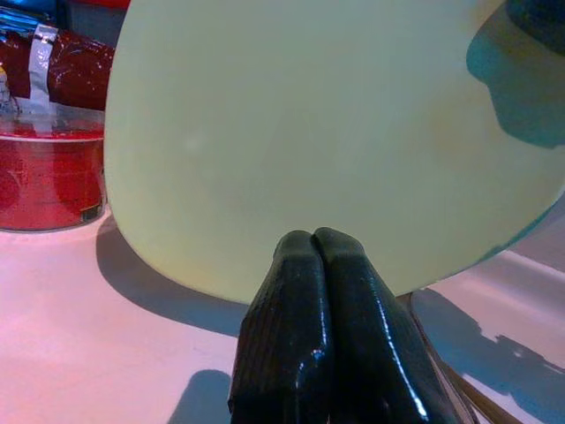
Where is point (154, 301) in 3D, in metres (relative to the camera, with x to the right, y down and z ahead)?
(-0.088, 0.058, 0.235)

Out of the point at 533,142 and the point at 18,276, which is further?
the point at 18,276

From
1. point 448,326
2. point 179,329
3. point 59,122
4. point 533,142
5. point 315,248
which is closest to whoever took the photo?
point 315,248

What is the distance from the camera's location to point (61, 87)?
1.245ft

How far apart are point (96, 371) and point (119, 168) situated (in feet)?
0.37

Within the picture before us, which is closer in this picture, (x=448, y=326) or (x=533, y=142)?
(x=533, y=142)

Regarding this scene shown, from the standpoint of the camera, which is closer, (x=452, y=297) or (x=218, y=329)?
(x=218, y=329)

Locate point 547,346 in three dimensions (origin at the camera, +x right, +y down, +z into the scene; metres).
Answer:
(0.190, 0.096, 0.258)

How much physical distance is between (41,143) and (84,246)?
0.299 feet

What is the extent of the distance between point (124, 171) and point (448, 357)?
9.34 inches

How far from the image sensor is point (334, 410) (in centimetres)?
6.0

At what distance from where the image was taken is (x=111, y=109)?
222mm

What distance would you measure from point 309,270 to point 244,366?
0.85 inches

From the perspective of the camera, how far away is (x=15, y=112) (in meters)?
0.37

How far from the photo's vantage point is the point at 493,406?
0.19 meters

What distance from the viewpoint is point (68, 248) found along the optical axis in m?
0.29

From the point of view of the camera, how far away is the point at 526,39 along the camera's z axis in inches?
6.39

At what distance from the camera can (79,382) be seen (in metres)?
0.17

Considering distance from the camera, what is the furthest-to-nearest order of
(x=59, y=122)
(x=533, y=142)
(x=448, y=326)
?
(x=59, y=122), (x=448, y=326), (x=533, y=142)

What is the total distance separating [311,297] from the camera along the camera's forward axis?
65 millimetres

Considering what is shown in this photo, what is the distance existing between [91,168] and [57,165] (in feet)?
0.10

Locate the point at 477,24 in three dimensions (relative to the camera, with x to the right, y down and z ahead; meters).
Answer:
(0.093, -0.093, 0.172)

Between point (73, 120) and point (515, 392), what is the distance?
0.45 meters
